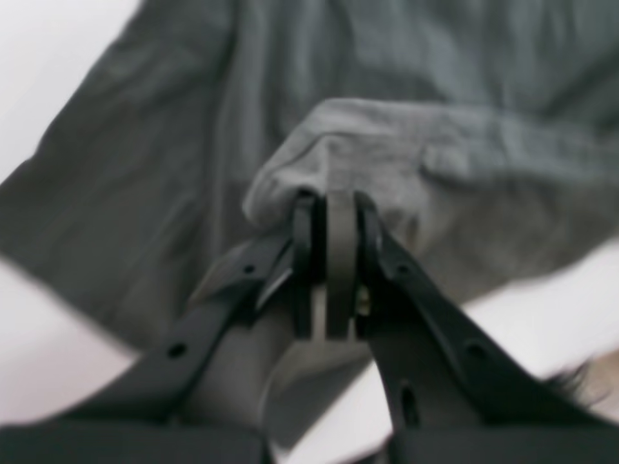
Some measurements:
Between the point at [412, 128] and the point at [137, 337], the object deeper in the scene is the point at [137, 337].
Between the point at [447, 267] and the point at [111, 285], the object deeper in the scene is the point at [111, 285].
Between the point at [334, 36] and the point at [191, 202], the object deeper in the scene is the point at [191, 202].
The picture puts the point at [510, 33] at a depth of 0.155 metres.
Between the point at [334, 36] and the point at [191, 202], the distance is 0.110 metres.
